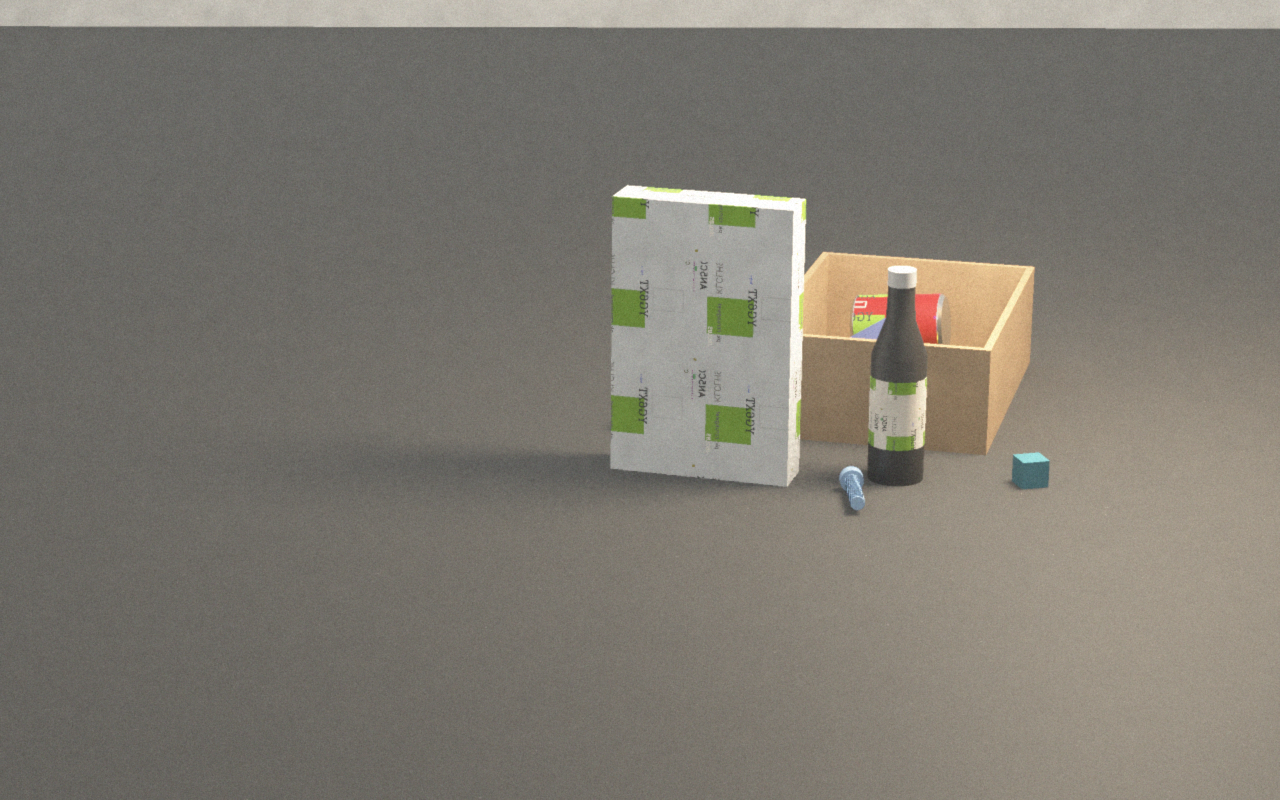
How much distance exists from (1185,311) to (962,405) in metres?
0.701

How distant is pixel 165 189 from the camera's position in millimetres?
4445

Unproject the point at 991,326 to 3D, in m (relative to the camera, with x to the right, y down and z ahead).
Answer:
(0.428, -0.090, 3.584)

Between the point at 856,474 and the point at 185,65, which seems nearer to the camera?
the point at 856,474

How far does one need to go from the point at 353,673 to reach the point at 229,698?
0.119 metres

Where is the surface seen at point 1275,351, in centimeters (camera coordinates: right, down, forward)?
(78.8, -6.0, 364.8)

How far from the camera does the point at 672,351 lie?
3.125 meters

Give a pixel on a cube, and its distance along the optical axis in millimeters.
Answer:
(1030, 471), 3126 millimeters

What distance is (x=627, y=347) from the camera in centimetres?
313.9

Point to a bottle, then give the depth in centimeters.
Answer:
(898,388), 310.5 centimeters

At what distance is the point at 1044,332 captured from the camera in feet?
12.212

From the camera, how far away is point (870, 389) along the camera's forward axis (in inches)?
123.32

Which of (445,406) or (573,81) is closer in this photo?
(445,406)

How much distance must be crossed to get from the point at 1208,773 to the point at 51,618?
107.2 centimetres

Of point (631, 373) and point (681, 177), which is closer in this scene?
point (631, 373)

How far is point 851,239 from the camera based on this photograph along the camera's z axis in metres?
4.181

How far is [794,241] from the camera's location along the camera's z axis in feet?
10.032

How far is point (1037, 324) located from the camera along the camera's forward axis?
3.758 meters

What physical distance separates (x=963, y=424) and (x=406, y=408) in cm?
64.3
